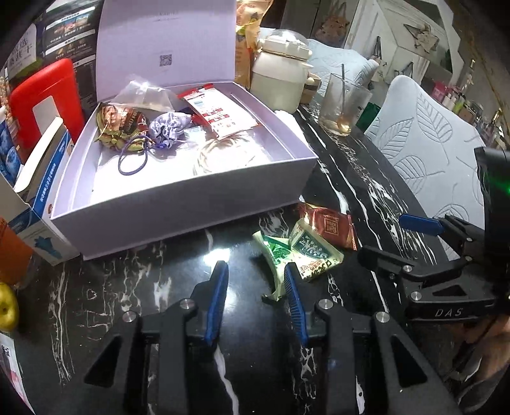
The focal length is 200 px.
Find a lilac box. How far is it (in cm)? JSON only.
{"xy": [105, 211], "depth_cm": 10.0}
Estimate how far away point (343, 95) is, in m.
0.27
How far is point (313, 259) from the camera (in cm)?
14.0
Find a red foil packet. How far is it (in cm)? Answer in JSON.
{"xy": [333, 225], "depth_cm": 17.8}
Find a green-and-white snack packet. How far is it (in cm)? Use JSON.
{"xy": [314, 255], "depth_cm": 14.2}
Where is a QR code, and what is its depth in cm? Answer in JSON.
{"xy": [165, 59], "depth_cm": 19.6}
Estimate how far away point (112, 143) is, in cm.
18.4
